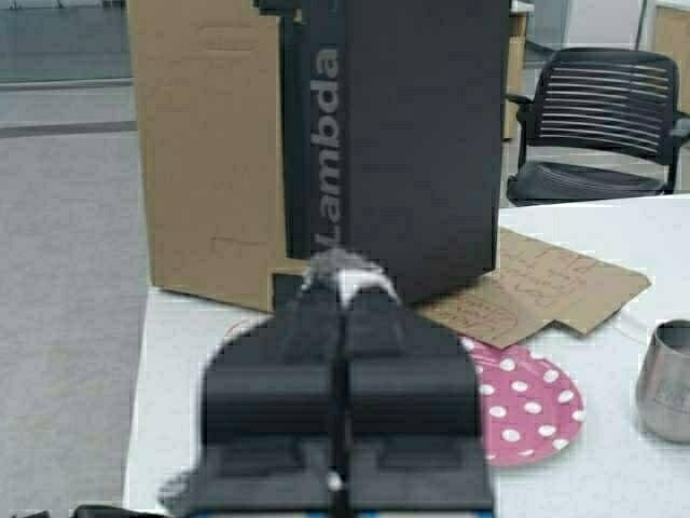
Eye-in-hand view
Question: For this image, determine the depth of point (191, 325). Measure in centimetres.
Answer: 85.4 centimetres

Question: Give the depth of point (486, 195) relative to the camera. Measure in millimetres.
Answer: 888 millimetres

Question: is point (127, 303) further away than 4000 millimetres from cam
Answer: No

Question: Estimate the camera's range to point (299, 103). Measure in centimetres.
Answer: 75.6 centimetres

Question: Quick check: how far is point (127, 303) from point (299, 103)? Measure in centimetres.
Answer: 197.8 centimetres

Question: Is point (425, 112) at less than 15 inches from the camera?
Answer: No

